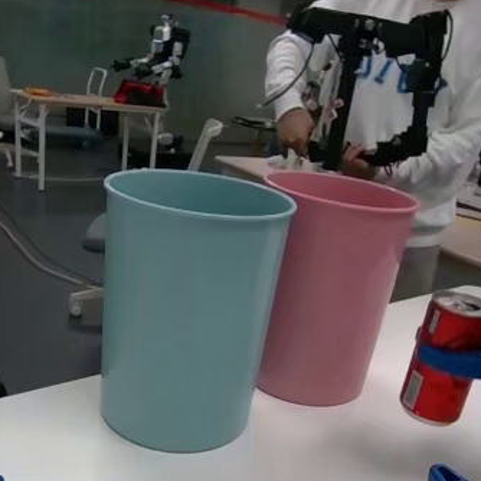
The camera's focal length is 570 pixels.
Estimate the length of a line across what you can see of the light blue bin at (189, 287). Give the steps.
Physical span ≈ 23.8 cm
Opposite edges: (195, 452), (200, 174)
Span in the image = √((200 − 195)² + (452 − 174)²) = 278 px
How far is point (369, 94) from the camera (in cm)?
115.7
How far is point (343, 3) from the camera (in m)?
1.128
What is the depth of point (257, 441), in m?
0.489
